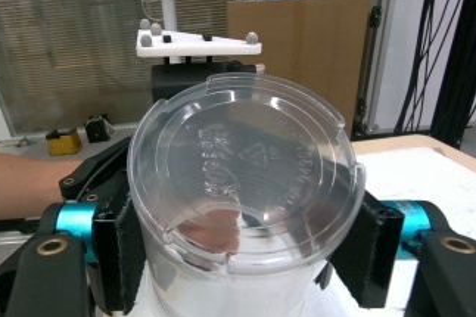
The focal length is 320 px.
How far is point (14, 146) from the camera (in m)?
2.27
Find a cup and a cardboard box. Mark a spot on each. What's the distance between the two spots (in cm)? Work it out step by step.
Cup: pixel (245, 171), depth ≈ 8.8 cm
Cardboard box: pixel (310, 27), depth ≈ 159.9 cm
Offset in the image plane ≈ 90.3 cm
Depth offset = 159.9 - 8.8 = 151.1 cm
Total distance = √(offset in the image plane² + depth offset²) = √(90.3² + 151.1²) = 176.0 cm
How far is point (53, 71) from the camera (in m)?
2.16
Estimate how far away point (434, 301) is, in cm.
6.6
